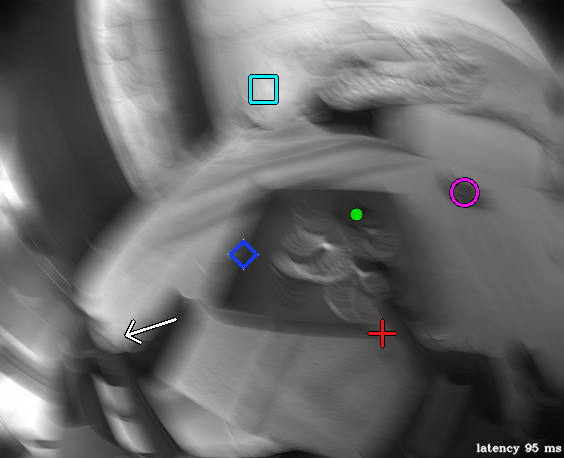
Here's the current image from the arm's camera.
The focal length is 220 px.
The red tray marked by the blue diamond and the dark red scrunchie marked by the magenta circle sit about 443 millimeters from each other.
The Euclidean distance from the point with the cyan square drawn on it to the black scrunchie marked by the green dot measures 616 millimeters.
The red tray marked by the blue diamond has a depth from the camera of 297 millimeters.
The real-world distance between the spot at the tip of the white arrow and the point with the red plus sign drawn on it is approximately 310 millimeters.
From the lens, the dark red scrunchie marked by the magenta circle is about 319 millimeters away.
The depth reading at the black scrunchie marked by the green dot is 337 millimeters.
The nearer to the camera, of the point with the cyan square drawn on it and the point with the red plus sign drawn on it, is the point with the red plus sign drawn on it.
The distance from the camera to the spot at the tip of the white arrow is 221 millimeters.
